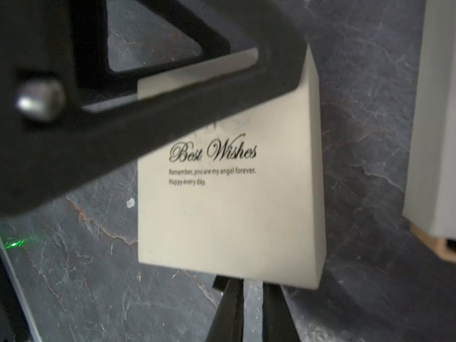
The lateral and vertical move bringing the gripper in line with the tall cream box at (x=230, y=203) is 0.7 centimeters left and 4.1 centimeters up.
